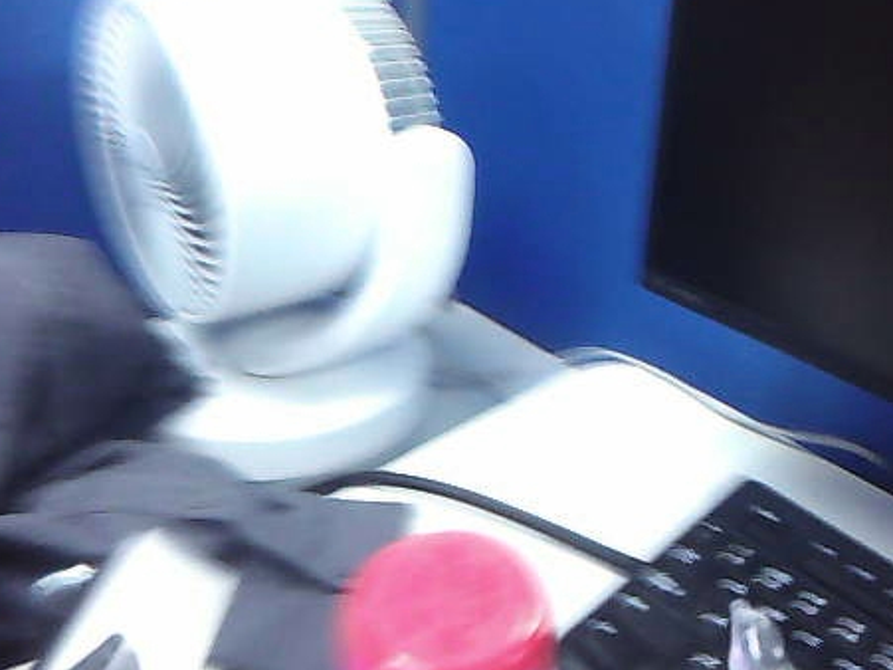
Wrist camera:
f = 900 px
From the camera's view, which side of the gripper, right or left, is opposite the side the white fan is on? Right
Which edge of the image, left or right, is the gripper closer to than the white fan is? Right
